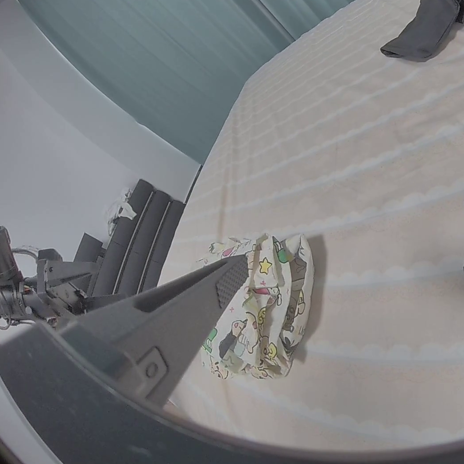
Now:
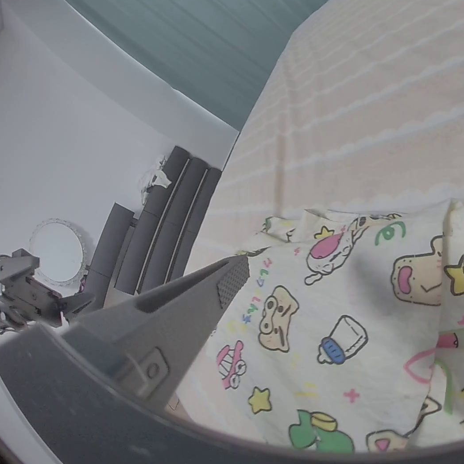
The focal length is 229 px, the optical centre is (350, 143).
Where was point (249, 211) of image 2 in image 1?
[203, 240]
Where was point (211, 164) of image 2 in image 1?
[174, 196]
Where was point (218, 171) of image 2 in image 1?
[181, 204]
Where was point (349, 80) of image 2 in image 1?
[267, 150]
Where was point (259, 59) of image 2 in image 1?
[218, 100]
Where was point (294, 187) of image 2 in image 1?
[229, 224]
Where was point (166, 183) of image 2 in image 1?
[132, 215]
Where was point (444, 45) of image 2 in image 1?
[315, 136]
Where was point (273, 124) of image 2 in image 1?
[221, 174]
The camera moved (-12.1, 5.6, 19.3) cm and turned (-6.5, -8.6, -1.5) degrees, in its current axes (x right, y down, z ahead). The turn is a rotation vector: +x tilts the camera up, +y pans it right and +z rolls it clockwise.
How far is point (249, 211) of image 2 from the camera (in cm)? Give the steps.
In image 1: (203, 240)
Lens distortion: too large to triangulate
Estimated depth ≈ 36.9 cm
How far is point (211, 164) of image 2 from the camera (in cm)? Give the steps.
In image 1: (174, 196)
Lens distortion: too large to triangulate
Estimated depth ≈ 183.1 cm
